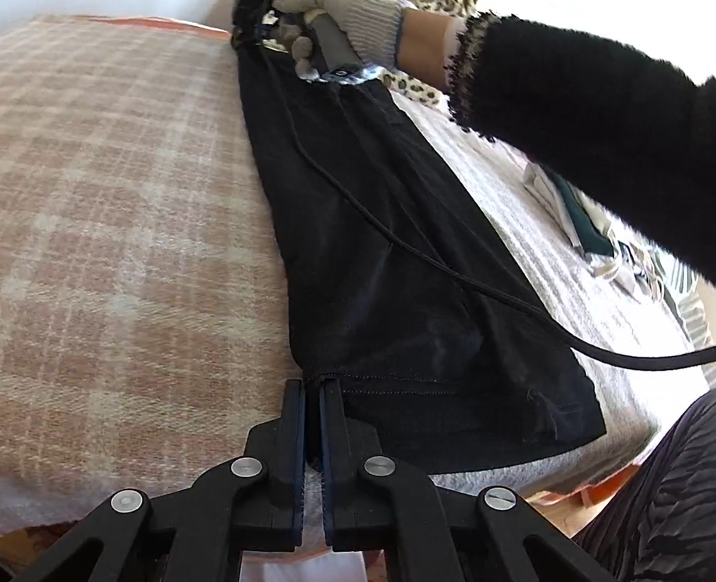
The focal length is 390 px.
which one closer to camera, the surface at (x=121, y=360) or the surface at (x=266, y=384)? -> The surface at (x=121, y=360)
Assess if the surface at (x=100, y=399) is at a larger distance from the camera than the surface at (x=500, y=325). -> No
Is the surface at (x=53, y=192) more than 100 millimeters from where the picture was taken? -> Yes
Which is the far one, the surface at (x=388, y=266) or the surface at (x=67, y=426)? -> The surface at (x=388, y=266)
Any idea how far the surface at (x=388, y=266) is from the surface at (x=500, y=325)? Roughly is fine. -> 76 millimeters
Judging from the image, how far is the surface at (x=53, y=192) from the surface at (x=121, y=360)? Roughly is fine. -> 106 millimeters
